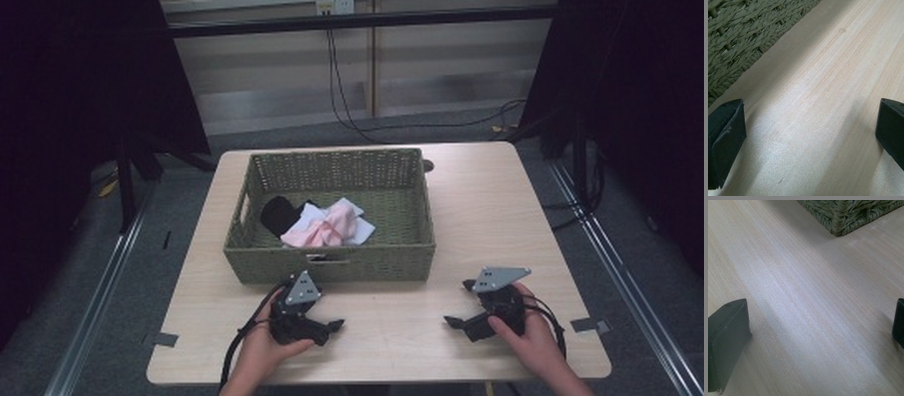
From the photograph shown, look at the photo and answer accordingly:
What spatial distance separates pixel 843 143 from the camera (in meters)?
0.103

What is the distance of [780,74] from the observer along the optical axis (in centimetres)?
12.3

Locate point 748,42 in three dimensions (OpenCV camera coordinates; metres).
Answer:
(-0.036, -0.034, 0.108)

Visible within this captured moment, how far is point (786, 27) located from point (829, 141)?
0.093 metres

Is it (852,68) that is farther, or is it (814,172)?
(852,68)

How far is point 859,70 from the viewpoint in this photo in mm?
130

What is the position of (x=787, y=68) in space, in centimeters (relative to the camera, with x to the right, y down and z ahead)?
(-1.3, -2.1, 12.6)

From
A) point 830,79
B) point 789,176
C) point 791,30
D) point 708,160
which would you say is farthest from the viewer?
point 791,30

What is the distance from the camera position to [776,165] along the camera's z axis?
3.69 inches

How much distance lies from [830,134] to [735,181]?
57 mm

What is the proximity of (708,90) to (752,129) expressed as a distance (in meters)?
0.034

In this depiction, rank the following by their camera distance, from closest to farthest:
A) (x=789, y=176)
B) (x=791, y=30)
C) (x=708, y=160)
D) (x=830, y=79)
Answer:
(x=708, y=160)
(x=789, y=176)
(x=830, y=79)
(x=791, y=30)

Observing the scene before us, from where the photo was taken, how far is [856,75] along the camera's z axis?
0.417ft

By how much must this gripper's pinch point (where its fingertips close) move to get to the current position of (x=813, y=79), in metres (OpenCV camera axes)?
(0.003, -0.020, 0.009)

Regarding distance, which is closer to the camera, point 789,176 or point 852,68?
point 789,176

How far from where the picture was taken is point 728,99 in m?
0.111

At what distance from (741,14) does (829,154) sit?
90mm

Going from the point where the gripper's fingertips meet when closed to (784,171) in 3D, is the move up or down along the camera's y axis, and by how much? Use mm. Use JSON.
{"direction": "down", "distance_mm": 31}

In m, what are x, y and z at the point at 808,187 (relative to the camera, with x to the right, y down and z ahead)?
(0.001, 0.045, 0.090)

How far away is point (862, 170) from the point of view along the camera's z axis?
0.315 feet

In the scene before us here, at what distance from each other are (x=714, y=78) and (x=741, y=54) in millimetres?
23

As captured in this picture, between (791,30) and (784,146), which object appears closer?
(784,146)

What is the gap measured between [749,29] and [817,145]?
79 mm

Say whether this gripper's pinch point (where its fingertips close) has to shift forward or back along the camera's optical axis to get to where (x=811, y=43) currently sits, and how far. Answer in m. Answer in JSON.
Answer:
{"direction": "forward", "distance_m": 0.025}

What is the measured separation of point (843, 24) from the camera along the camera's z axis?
6.01 inches

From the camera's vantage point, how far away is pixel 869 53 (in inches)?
5.46

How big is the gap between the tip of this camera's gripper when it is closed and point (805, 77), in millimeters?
24
